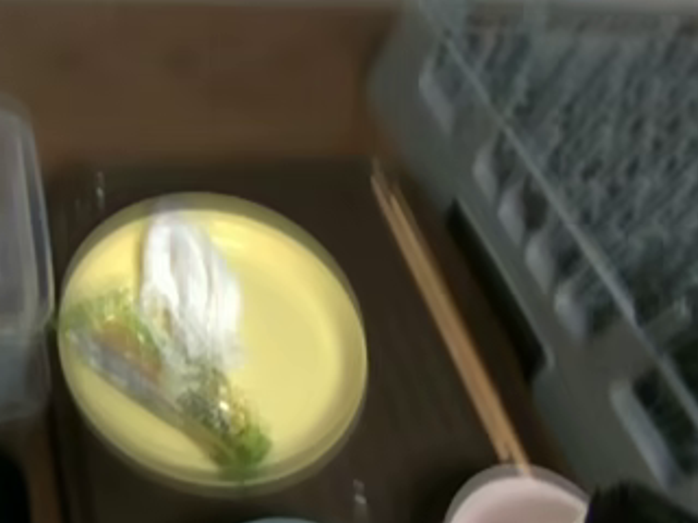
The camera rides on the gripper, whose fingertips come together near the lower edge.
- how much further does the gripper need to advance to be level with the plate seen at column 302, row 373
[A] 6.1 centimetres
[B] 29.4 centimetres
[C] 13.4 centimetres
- [B] 29.4 centimetres
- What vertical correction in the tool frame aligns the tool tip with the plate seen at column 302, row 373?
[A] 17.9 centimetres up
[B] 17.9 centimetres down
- [B] 17.9 centimetres down
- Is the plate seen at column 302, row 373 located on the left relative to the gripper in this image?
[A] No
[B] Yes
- [A] No
